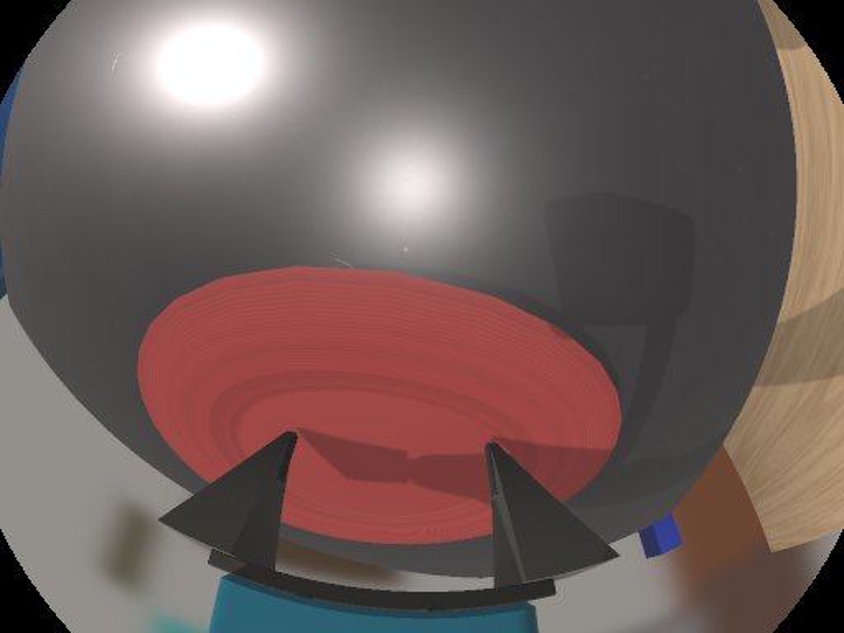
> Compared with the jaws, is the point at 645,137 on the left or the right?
Right
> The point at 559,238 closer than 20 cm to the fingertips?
Yes
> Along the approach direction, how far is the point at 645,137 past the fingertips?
Approx. 0.7 cm
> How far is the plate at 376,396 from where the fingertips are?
Approx. 2.5 cm
